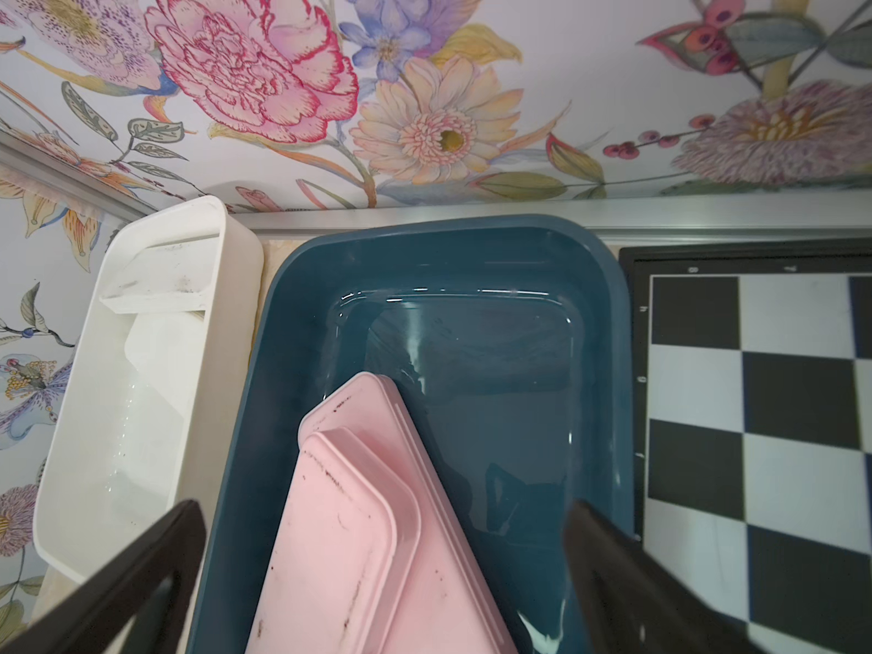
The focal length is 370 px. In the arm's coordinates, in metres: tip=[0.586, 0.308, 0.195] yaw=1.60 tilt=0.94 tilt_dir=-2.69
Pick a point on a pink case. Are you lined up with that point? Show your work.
Pink case: at (347, 538)
Going straight down, the gripper lands at: (516, 492)
Error right in the image: about -0.079 m
Error up in the image: about -0.021 m
Image right, in the arm's axes = (cos(yaw), sin(yaw)) = (cos(1.60), sin(1.60)) = (-0.029, 1.000)
Image up, in the arm's axes = (-sin(yaw), cos(yaw)) = (-1.000, -0.029)
Move = error right * image right + error up * image up = -0.079 * (-0.029, 1.000) + (-0.021) * (-1.000, -0.029) = (0.023, -0.078) m
Goal = tip + move = (0.586, 0.308) + (0.023, -0.078) = (0.609, 0.230) m
Length of the move = sqrt(0.023^2 + (-0.078)^2) = 0.081 m
Lined up (within 0.02 m)? 0.081 >= 0.02, so no
